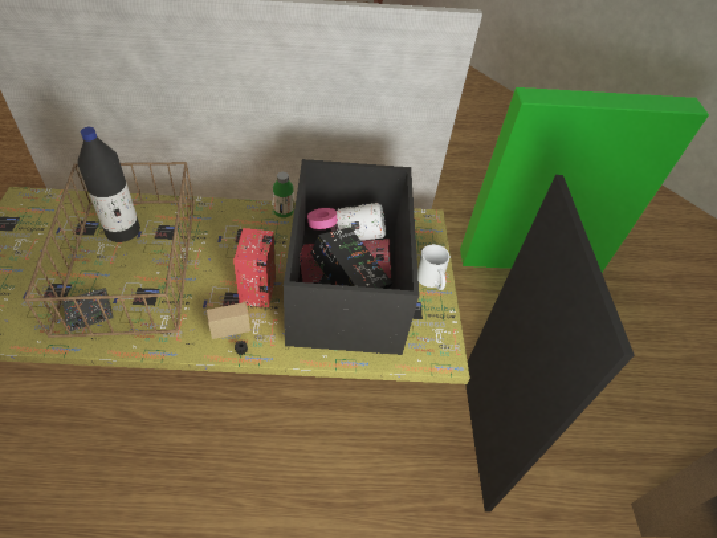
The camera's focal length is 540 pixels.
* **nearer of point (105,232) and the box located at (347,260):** box located at (347,260)
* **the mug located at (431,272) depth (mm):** 1284
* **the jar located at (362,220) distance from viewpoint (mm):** 1218
